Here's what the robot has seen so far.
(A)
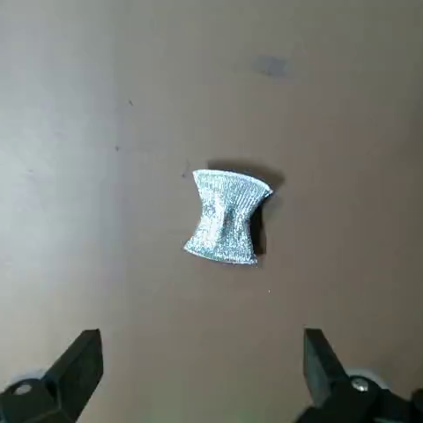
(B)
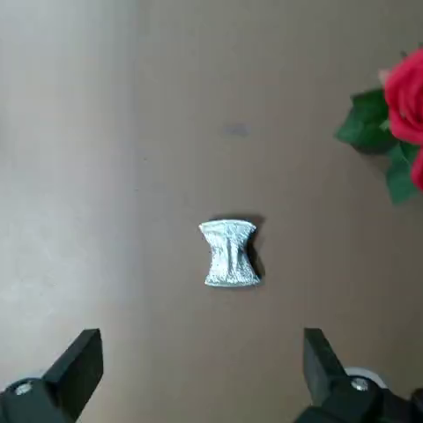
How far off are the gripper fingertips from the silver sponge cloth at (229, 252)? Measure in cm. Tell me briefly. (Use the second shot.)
42.1 centimetres, roughly.
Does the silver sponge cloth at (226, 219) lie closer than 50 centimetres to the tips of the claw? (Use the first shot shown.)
Yep.
